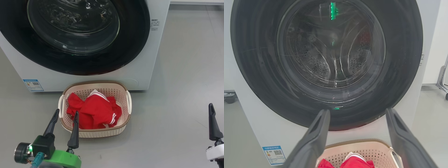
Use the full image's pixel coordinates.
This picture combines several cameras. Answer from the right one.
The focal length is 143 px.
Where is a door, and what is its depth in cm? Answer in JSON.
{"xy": [327, 52], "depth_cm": 42.8}
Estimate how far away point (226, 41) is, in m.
0.334
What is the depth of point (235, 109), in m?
0.940
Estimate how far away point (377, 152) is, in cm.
54.1
